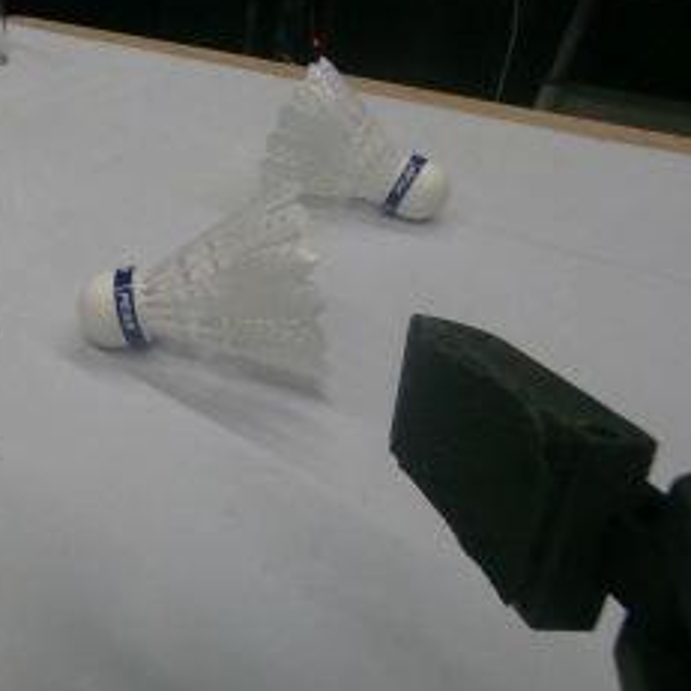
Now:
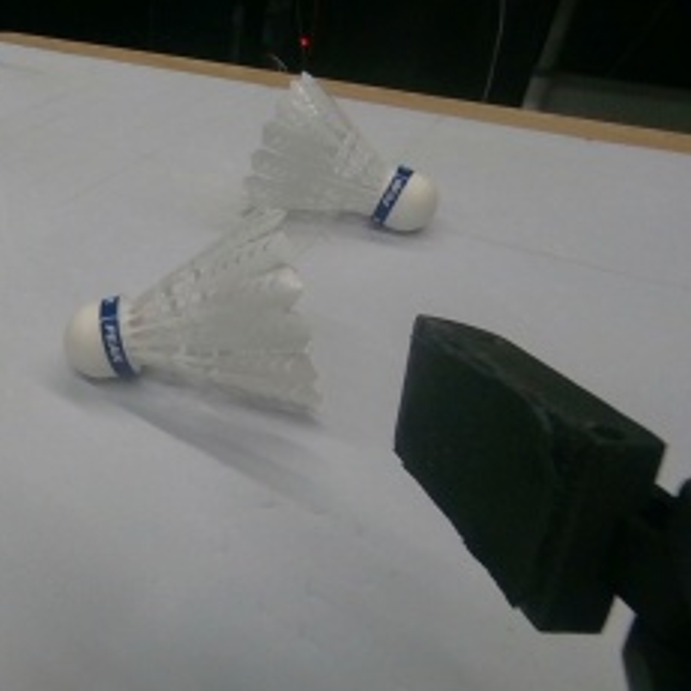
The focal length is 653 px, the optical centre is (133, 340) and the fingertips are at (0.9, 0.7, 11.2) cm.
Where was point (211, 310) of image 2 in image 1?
[225, 281]
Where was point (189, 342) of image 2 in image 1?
[202, 313]
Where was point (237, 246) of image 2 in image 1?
[254, 217]
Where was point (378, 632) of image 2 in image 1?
[378, 601]
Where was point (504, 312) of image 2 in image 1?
[511, 300]
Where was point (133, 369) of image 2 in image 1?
[145, 338]
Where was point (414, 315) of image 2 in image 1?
[413, 311]
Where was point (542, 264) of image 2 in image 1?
[551, 256]
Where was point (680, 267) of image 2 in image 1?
[686, 264]
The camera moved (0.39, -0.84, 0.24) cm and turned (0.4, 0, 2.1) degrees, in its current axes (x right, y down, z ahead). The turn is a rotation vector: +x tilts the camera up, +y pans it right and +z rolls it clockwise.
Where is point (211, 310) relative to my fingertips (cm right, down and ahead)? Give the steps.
Same point in image 1: (225, 281)
Lens distortion: small
Corrected for the turn = (225, 281) rotated by (-0.4, 0, -2.1) degrees = (223, 282)
Disparity in y = 282 - 310 = -28 px
Pixels from centre = 282 - 340 = -58 px
Depth = (focal length * move down - pixels from centre * move ahead) / disparity = (653 * (-0.84) - (-58) * 0.24) / (-28) = (-548.52 - (-13.92)) / (-28) = -534.6 / (-28) = 19.1 cm
Right of the camera = (x - centre x) * depth / focal length = (211 - 133) * 19.1 / 653 = 2.3 cm
Down from the camera = (y - centre y) * depth / focal length = (310 - 340) * 19.1 / 653 = -0.9 cm
Offset = (right, down, depth) - fingertips = (2.3, -0.9, 19.1) - (0.9, 0.7, 11.2) = (1.4, -1.6, 7.9) cm
Is that point where the fingertips would close? no
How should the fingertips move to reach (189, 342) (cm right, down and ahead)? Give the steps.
Same point in image 1: (202, 313)
Lens distortion: small
Corrected for the turn = (202, 313) rotated by (-0.4, 0, -2.1) degrees = (201, 315)
Disparity in y = 315 - 342 = -27 px
Pixels from centre = 315 - 340 = -25 px
Depth = (focal length * move down - pixels from centre * move ahead) / disparity = (653 * (-0.84) - (-25) * 0.24) / (-27) = (-548.52 - (-6)) / (-27) = -542.52 / (-27) = 20.1 cm
Right of the camera = (x - centre x) * depth / focal length = (189 - 133) * 20.1 / 653 = 1.7 cm
Down from the camera = (y - centre y) * depth / focal length = (342 - 340) * 20.1 / 653 = 0.1 cm
Offset = (right, down, depth) - fingertips = (1.7, 0.1, 20.1) - (0.9, 0.7, 11.2) = (0.8, -0.6, 8.9) cm
Is that point where the fingertips would close? no
